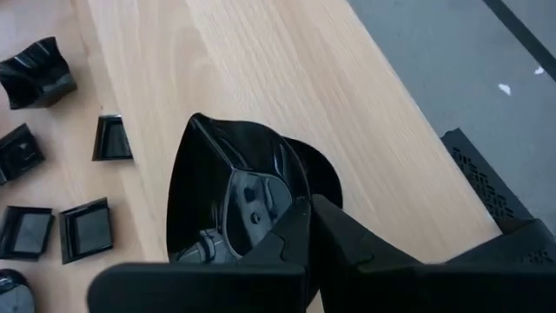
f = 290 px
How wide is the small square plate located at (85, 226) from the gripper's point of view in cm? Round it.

Width-wise, the small square plate located at (85, 226) comes in at 6 centimeters.

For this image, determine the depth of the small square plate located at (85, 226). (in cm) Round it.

The estimated depth of the small square plate located at (85, 226) from the camera is 35 centimeters.

